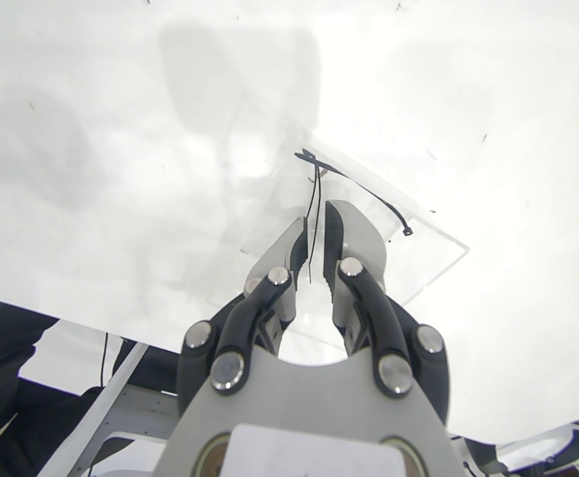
- What's the camera depth reading for pixel 261,55, in cm?
- 9.2 cm
- If you measured from the camera, would pixel 76,455 or pixel 120,419 be closer?
- pixel 76,455
- Pixel 76,455 to pixel 120,419, how far, in cm?
- 19.9 cm
